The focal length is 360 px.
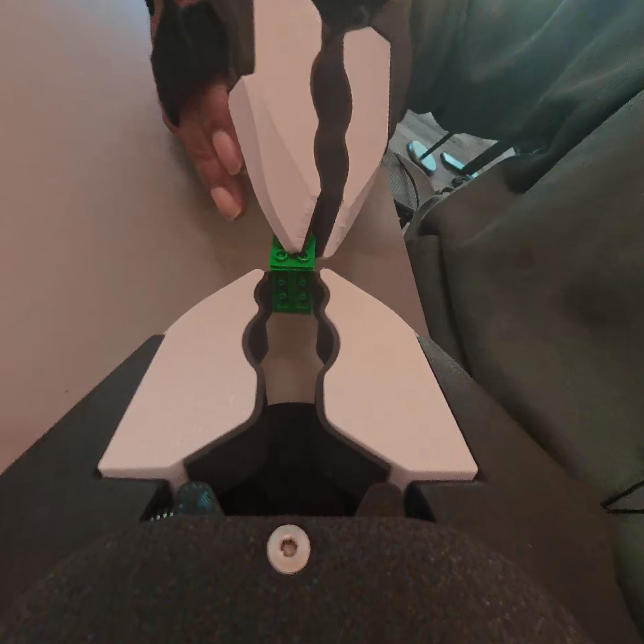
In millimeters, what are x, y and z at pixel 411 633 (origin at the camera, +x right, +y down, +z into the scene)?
(10, 36, 45)

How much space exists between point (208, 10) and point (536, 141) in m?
0.316

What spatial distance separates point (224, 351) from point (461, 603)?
63 mm

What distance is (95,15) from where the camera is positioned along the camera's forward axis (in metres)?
0.192

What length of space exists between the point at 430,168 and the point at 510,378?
2.246 meters

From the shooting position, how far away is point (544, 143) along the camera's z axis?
317 millimetres

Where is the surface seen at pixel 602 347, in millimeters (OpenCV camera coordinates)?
(163, 13, 227)

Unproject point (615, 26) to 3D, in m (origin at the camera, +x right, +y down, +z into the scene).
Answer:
(0.202, -0.206, 0.255)

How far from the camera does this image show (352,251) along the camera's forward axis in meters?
0.262

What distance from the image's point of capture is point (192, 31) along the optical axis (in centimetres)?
10.5

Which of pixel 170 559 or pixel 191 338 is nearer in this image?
pixel 170 559

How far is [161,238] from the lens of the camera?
0.561ft

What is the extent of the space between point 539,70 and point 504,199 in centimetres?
10.9

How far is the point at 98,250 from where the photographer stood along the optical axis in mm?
150

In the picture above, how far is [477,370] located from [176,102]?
9.64 inches

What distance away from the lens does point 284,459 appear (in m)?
0.156

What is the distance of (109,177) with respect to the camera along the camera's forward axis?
164 millimetres

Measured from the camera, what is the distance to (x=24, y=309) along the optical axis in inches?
4.97

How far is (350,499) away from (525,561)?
0.387 feet
